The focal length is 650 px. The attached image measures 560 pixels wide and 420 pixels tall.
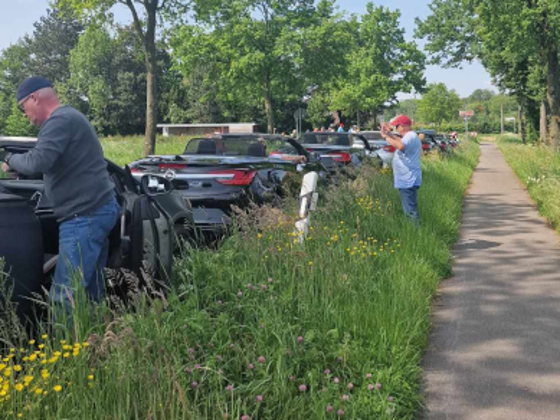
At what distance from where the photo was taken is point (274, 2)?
38652 millimetres

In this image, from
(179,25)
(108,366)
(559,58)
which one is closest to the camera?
(108,366)

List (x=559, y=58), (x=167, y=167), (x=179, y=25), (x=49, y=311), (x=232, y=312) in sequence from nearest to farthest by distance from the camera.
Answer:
(x=49, y=311) → (x=232, y=312) → (x=167, y=167) → (x=179, y=25) → (x=559, y=58)

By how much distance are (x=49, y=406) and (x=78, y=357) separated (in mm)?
306

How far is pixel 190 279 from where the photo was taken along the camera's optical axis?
516 cm

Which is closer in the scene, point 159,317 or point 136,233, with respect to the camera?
point 159,317

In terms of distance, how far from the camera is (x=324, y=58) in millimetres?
39074

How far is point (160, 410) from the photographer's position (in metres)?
2.96

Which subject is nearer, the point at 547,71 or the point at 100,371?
the point at 100,371

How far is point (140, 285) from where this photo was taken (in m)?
4.98

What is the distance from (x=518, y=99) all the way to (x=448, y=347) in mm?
39593

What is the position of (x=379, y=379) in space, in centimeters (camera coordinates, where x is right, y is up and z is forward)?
(58, -99, 379)

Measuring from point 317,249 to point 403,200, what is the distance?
154 inches

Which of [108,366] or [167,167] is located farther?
[167,167]

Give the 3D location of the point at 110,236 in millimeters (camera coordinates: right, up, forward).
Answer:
(-1217, -192, 4785)

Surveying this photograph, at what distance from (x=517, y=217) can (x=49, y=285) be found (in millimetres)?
9846

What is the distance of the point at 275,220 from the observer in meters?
6.10

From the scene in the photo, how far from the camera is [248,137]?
11477 millimetres

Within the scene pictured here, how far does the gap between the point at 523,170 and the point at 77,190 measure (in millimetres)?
19553

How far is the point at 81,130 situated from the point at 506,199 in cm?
1315

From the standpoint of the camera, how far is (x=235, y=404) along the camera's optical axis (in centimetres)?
325

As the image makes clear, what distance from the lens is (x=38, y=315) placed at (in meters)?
4.12

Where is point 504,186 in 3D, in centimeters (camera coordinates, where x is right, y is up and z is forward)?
(666, 71, 1904)
